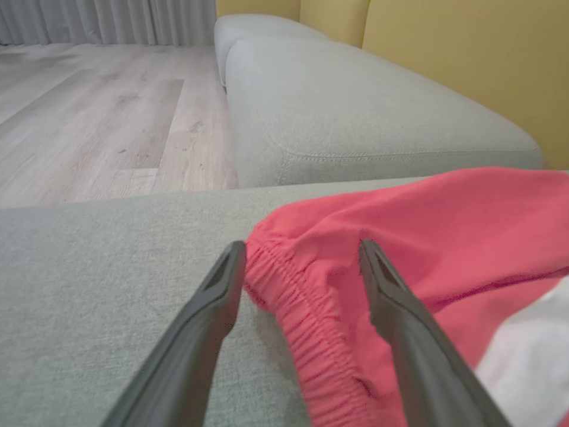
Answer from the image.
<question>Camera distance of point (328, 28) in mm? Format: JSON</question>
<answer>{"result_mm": 1678}</answer>
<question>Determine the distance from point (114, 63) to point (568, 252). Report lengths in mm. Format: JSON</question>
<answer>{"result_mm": 2827}</answer>
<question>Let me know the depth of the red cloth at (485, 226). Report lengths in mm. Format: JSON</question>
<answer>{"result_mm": 167}</answer>
